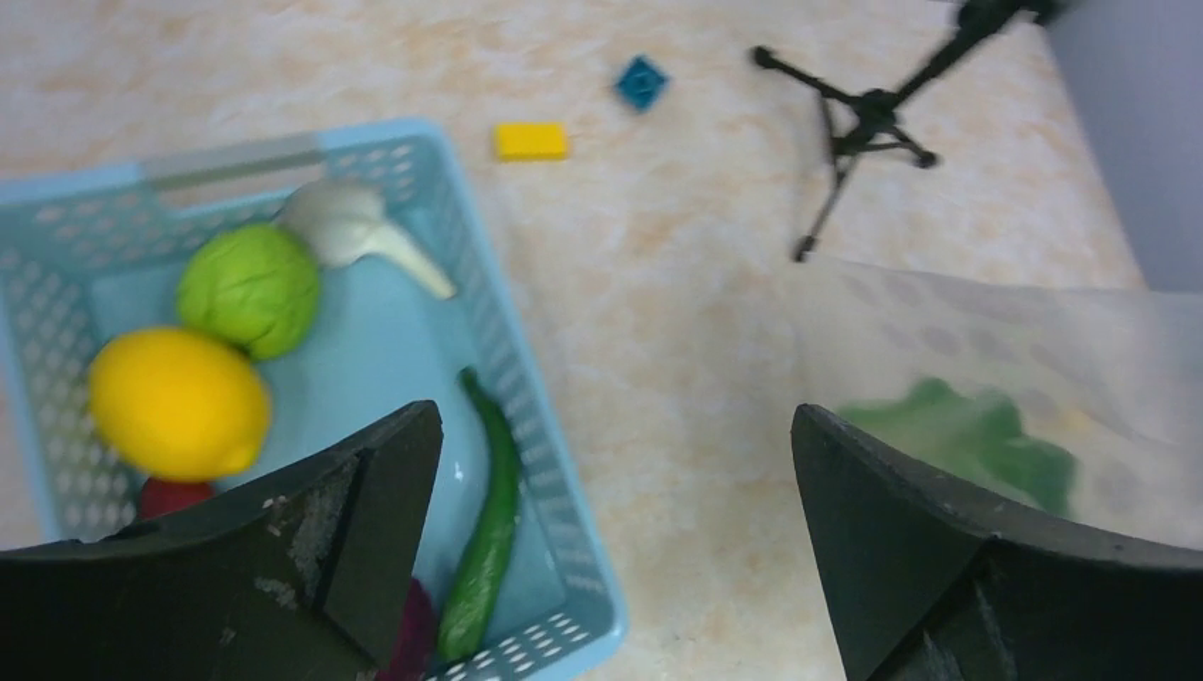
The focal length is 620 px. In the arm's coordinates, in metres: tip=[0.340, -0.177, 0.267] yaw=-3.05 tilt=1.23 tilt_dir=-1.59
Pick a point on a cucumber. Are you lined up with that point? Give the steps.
Cucumber: pixel (487, 554)
Where the gripper would land if lowered straight down: (493, 500)
Gap right in the image: about -0.002 m
Gap up in the image: about -0.029 m
Image right, in the arm's axes = (cos(yaw), sin(yaw)) = (cos(-3.05), sin(-3.05)) = (-0.996, -0.091)
Image up, in the arm's axes = (-sin(yaw), cos(yaw)) = (0.091, -0.996)
Move = gap right * image right + gap up * image up = -0.002 * (-0.996, -0.091) + (-0.029) * (0.091, -0.996) = (-0.001, 0.029) m
New position = tip + move = (0.340, -0.177) + (-0.001, 0.029) = (0.339, -0.148) m
Length of the move = sqrt((-0.001)^2 + 0.029^2) = 0.029 m
Lined up (within 0.02 m)? 0.029 >= 0.02, so no
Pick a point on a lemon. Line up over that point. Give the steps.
Lemon: pixel (182, 400)
Where the gripper would land if lowered straight down: (493, 500)
Gap right in the image: about -0.151 m
Gap up in the image: about 0.037 m
Image right, in the arm's axes = (cos(yaw), sin(yaw)) = (cos(-3.05), sin(-3.05)) = (-0.996, -0.091)
Image up, in the arm's axes = (-sin(yaw), cos(yaw)) = (0.091, -0.996)
Move = gap right * image right + gap up * image up = -0.151 * (-0.996, -0.091) + 0.037 * (0.091, -0.996) = (0.154, -0.023) m
New position = tip + move = (0.340, -0.177) + (0.154, -0.023) = (0.494, -0.200) m
Length of the move = sqrt(0.154^2 + (-0.023)^2) = 0.156 m
Lined up to begin with (within 0.02 m)? 0.156 >= 0.02, so no
